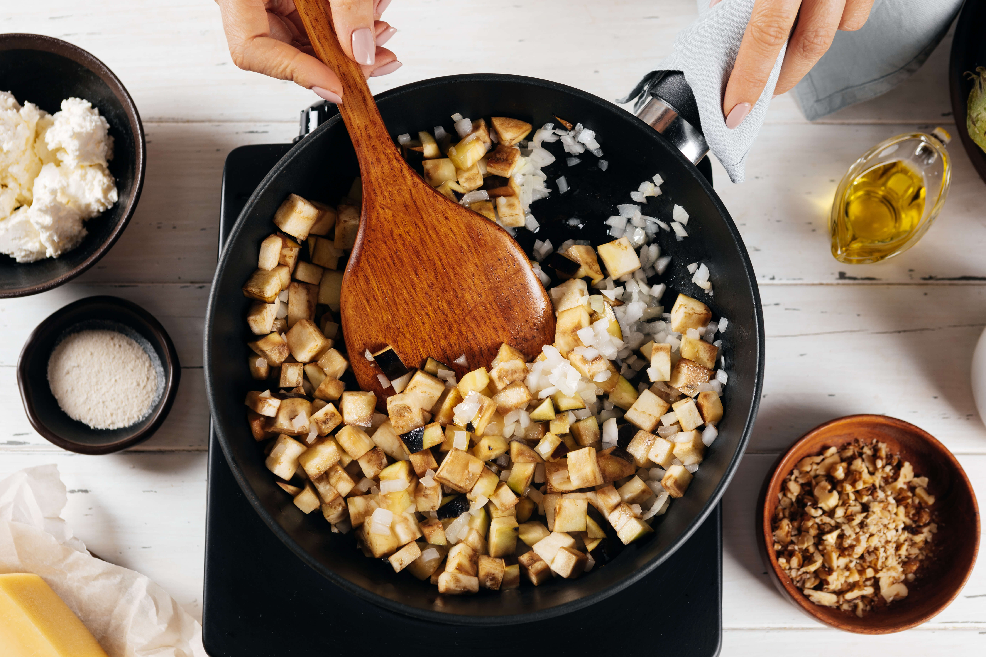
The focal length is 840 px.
Prompt: how wide would u say the glass oil cruet at (890,197) is
In inches, please.
Response: Somewhere near 2.1 inches.

Prompt: Please, the length of the glass oil cruet at (890,197)? In inches, please.
Response: I make the glass oil cruet at (890,197) about 3.6 inches.

Prompt: What's the as-the-crow-flies distance from the glass oil cruet at (890,197) to the wooden bowl at (944,543)? In inches, please.
Response: Around 7.3 inches, point to point.

Prompt: Find the depth of the glass oil cruet at (890,197). In inches, please.
Response: About 18.3 inches from the camera.

